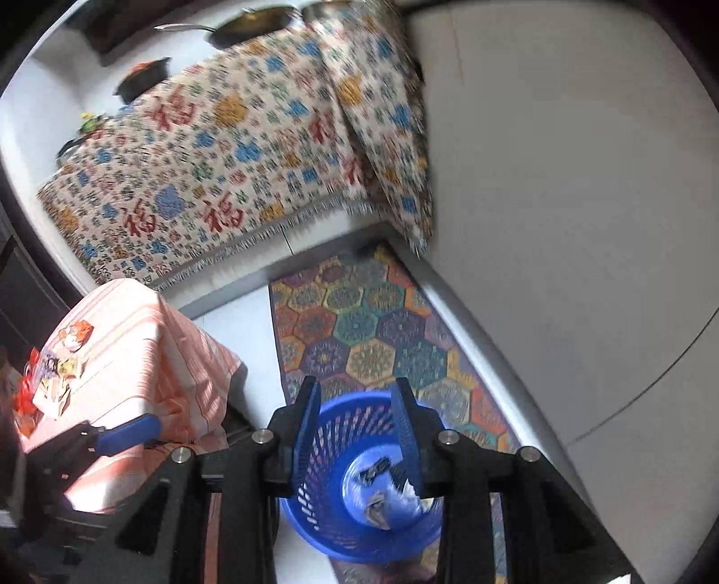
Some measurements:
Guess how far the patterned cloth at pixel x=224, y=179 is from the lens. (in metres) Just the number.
0.637
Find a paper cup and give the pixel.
Not visible
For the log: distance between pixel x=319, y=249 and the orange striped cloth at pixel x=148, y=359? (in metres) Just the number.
0.763
